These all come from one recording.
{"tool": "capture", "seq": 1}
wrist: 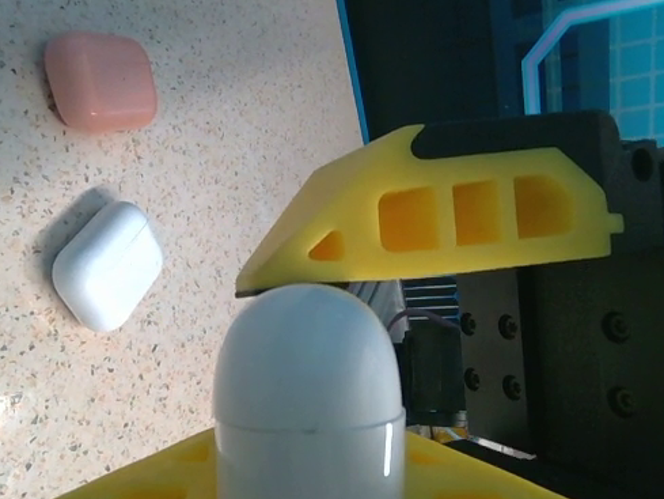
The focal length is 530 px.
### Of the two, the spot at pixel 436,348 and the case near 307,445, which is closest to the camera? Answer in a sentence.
Between the case near 307,445 and the spot at pixel 436,348, the nearer to the camera turns out to be the case near 307,445.

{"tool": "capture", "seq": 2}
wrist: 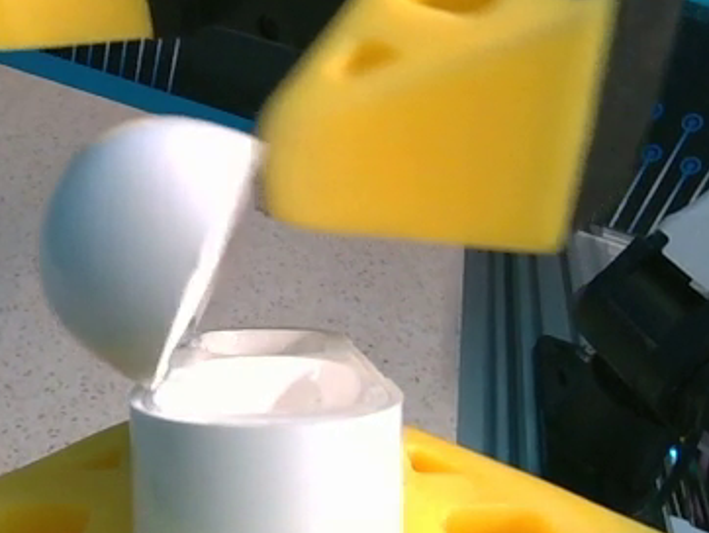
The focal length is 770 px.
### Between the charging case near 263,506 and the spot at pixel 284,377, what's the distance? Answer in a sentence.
The actual distance between the charging case near 263,506 and the spot at pixel 284,377 is close to 0.5 in.

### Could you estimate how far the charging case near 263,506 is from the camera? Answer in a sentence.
The estimated depth of the charging case near 263,506 from the camera is 2.0 in.

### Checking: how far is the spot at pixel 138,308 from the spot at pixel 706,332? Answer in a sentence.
The vector from the spot at pixel 138,308 to the spot at pixel 706,332 has a length of 15.5 in.

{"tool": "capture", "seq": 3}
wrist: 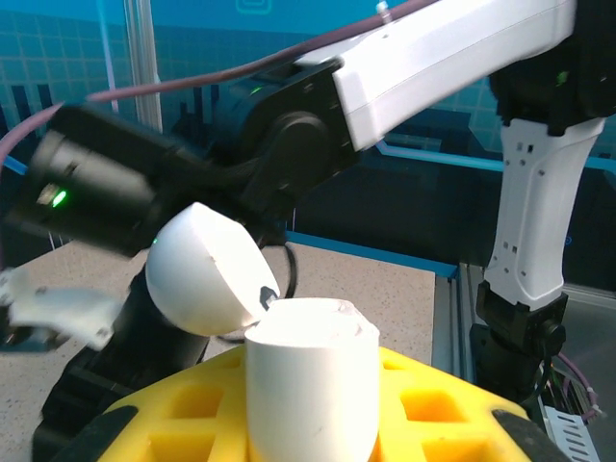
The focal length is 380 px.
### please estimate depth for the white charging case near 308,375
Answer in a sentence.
The estimated depth of the white charging case near 308,375 from the camera is 2.0 in.

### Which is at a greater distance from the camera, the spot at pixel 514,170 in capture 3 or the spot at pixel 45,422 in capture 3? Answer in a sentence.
Depth comparison of the spot at pixel 514,170 in capture 3 and the spot at pixel 45,422 in capture 3: the farther is the spot at pixel 514,170 in capture 3.

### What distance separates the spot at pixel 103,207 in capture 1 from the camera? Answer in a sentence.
The spot at pixel 103,207 in capture 1 has a depth from the camera of 10.0 in.

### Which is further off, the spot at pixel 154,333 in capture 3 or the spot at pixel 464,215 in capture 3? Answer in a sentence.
Ranking the spot at pixel 154,333 in capture 3 and the spot at pixel 464,215 in capture 3 by depth, the farther comes out as the spot at pixel 464,215 in capture 3.

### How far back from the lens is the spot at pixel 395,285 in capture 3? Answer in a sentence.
Along the camera's viewing axis, the spot at pixel 395,285 in capture 3 is 26.6 in out.

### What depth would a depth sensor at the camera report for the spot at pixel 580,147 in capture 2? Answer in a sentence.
The distance between the lens and the spot at pixel 580,147 in capture 2 is 3.4 in.

